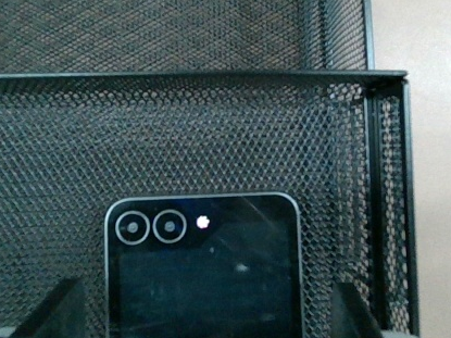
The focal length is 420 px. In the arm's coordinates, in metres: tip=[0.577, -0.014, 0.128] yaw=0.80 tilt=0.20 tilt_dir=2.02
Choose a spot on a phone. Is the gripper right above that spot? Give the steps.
Phone: at (204, 273)
Going straight down, the gripper lands at: (211, 291)
Offset right in the picture ≈ -0.002 m
Offset up in the picture ≈ 0.009 m
Picture right, in the arm's axes = (cos(yaw), sin(yaw)) = (cos(0.80), sin(0.80)) = (0.697, 0.717)
Picture up, in the arm's axes = (-sin(yaw), cos(yaw)) = (-0.717, 0.697)
Move = offset right × picture right + offset up × picture up = -0.002 × (0.697, 0.717) + 0.009 × (-0.717, 0.697) = (-0.008, 0.005) m
Goal = tip + move = (0.577, -0.014) + (-0.008, 0.005) = (0.569, -0.009) m
Length of the move = √((-0.008)² + 0.005²) = 0.009 m
Lined up (within 0.02 m)? 0.009 < 0.02, so yes
